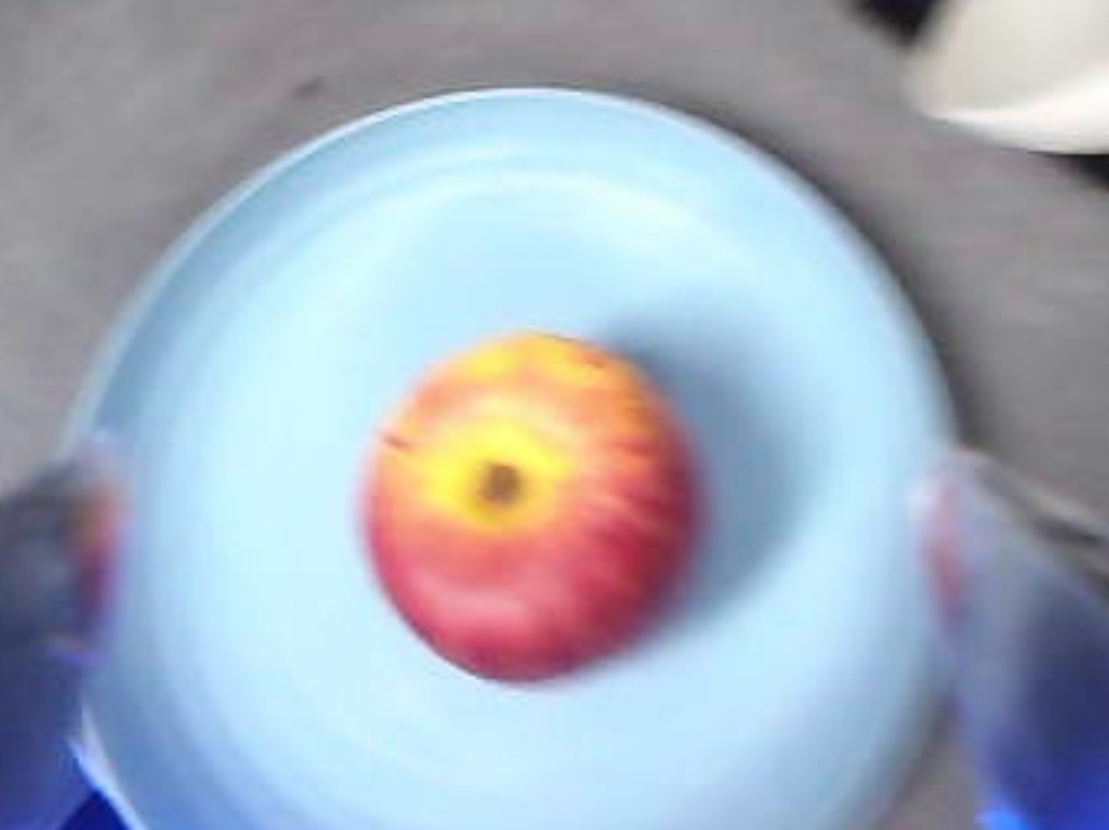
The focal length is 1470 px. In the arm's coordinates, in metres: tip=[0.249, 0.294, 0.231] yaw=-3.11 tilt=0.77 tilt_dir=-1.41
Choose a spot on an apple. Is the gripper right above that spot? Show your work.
Apple: pixel (526, 493)
Where the gripper would land: (624, 655)
Error right in the image ≈ -0.017 m
Error up in the image ≈ 0.029 m
Image right, in the arm's axes = (cos(yaw), sin(yaw)) = (cos(-3.11), sin(-3.11)) = (-1.000, -0.032)
Image up, in the arm's axes = (-sin(yaw), cos(yaw)) = (0.032, -1.000)
Move = error right × image right + error up × image up = -0.017 × (-1.000, -0.032) + 0.029 × (0.032, -1.000) = (0.018, -0.028) m
Goal = tip + move = (0.249, 0.294) + (0.018, -0.028) = (0.267, 0.266) m
Distance to move = √(0.018² + (-0.028)²) = 0.033 m
Lined up (within 0.02 m)? 0.033 ≥ 0.02, so no
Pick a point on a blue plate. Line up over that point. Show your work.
Blue plate: pixel (323, 779)
Where the gripper would land: (624, 655)
Error right in the image ≈ -0.070 m
Error up in the image ≈ -0.021 m
Image right, in the arm's axes = (cos(yaw), sin(yaw)) = (cos(-3.11), sin(-3.11)) = (-1.000, -0.032)
Image up, in the arm's axes = (-sin(yaw), cos(yaw)) = (0.032, -1.000)
Move = error right × image right + error up × image up = -0.070 × (-1.000, -0.032) + (-0.021) × (0.032, -1.000) = (0.069, 0.023) m
Goal = tip + move = (0.249, 0.294) + (0.069, 0.023) = (0.318, 0.317) m
Distance to move = √(0.069² + 0.023²) = 0.073 m
Lined up already (within 0.02 m)? 0.073 ≥ 0.02, so no
